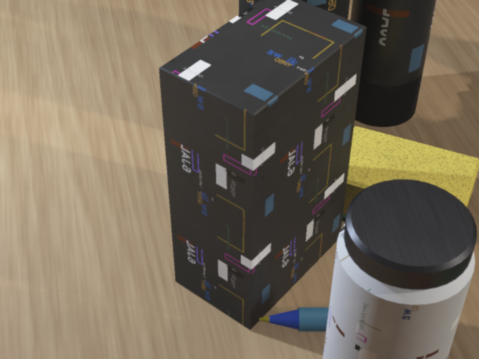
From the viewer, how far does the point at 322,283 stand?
1.743 ft

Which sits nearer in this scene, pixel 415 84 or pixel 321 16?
pixel 321 16

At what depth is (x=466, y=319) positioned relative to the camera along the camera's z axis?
1.676ft

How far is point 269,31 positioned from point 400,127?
23.7 cm

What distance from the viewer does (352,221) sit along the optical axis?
0.365m

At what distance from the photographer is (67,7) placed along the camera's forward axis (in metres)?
0.775

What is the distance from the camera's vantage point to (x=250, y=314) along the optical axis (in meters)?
0.493

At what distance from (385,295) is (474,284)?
194mm

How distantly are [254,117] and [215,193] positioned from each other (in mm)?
70

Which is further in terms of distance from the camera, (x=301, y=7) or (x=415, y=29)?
(x=415, y=29)

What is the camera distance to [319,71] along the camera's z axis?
1.390 ft

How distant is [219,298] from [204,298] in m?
0.016

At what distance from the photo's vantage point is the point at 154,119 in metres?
0.654

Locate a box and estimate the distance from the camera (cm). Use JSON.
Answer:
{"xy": [259, 151], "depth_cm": 40.9}

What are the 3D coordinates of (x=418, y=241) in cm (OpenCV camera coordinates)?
(7.7, 2.7, 35.6)

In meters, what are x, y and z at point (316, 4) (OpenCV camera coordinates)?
(0.050, -0.112, 0.529)

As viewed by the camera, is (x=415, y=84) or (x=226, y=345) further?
(x=415, y=84)

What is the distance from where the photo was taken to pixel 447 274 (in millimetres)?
351
